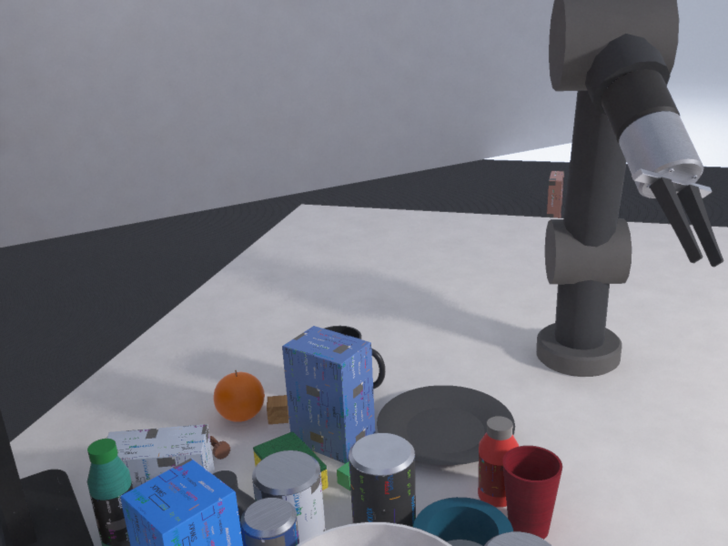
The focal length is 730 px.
Prompt: What depth would a depth sensor at the camera report for the spot at pixel (585,103), in centimeters?
Response: 97.6

Prompt: Range to the can located at (294,487), in centimeters?
Response: 76.2

Prompt: What depth would a depth sensor at the camera report for the bolt located at (219,448), in centimeters?
Response: 98.0

Prompt: The plate located at (441,421) is how far from the camera, in centimeters?
Response: 104.1

Prompt: From the camera's viewpoint, is the cup located at (528,494) closer in than the spot at pixel (415,425)? Write 1 for yes and 0 for no.
Response: 1

Prompt: Determine whether the spot at pixel (541,453) or the spot at pixel (722,386) is closer to the camera.
Response: spot at pixel (541,453)

